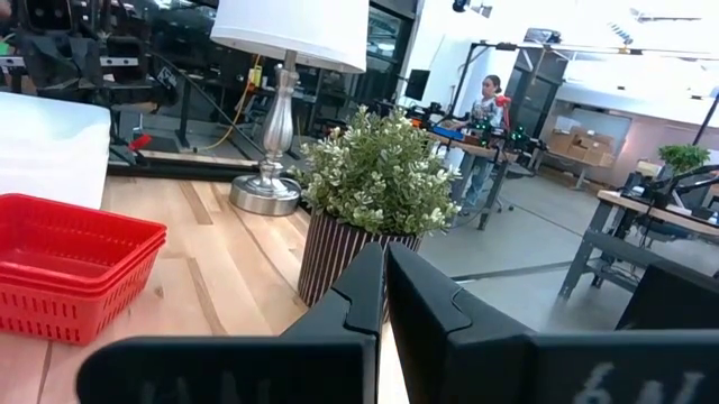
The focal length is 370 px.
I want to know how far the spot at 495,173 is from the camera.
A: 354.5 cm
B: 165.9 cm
A: 354.5 cm
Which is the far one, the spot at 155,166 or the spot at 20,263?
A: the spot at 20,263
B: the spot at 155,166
B: the spot at 155,166
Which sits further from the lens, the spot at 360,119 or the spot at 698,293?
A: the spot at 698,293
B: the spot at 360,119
A: the spot at 698,293
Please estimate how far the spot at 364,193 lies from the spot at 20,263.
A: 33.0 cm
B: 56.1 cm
A: 33.0 cm
